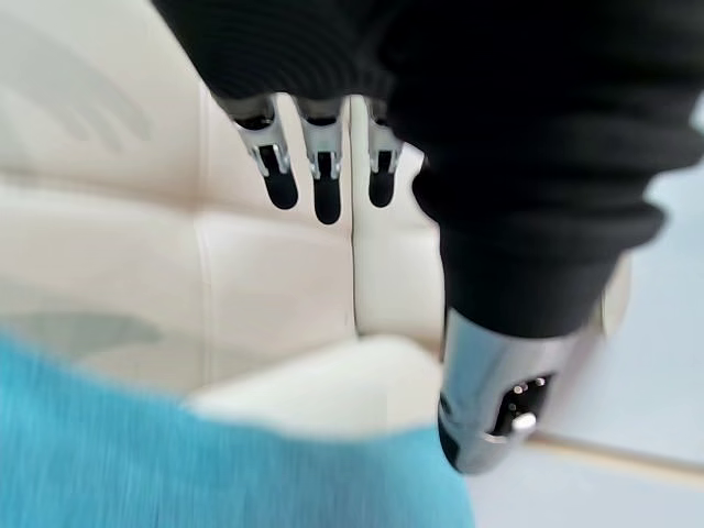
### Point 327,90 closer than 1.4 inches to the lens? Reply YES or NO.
NO.

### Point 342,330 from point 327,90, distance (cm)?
51.7 centimeters.

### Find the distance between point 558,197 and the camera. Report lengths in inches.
2.3 inches.

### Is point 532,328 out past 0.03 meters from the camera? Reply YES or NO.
YES.

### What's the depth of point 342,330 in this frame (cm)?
57.1 centimeters.

